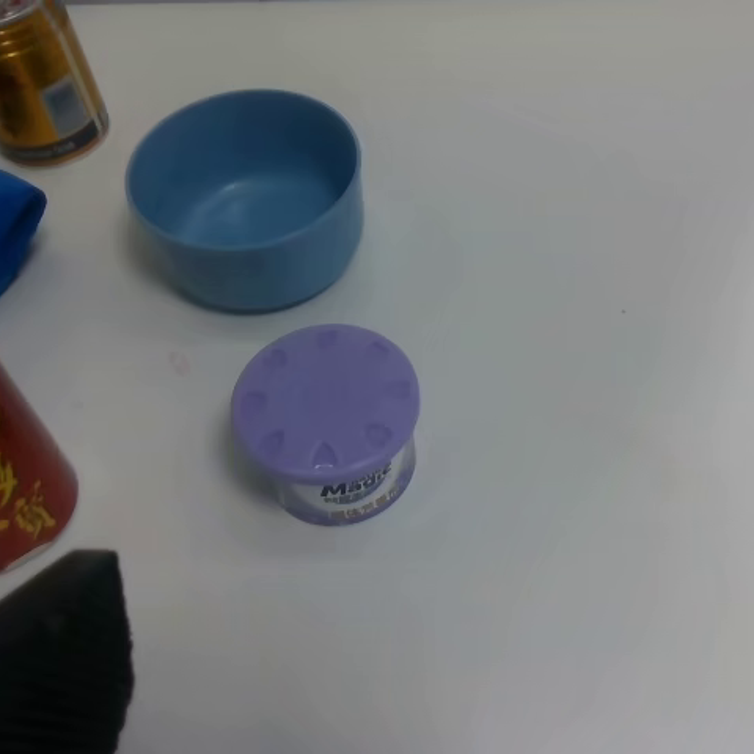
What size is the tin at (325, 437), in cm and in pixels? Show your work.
Real size ≈ 8.5 cm
Opposite edges: (325, 325), (325, 525)
Size in the image = 525 - 325 = 200 px
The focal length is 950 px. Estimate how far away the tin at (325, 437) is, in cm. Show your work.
Distance from the camera = focal length × real size / size in the image = 950 × 8.5 / 200 = 40.4 cm
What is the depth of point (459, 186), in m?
0.556
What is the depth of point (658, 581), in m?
0.398
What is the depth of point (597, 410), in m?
0.453
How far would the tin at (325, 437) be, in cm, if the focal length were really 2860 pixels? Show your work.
Distance from the camera = focal length × real size / size in the image = 2860 × 8.5 / 200 = 121.5 cm
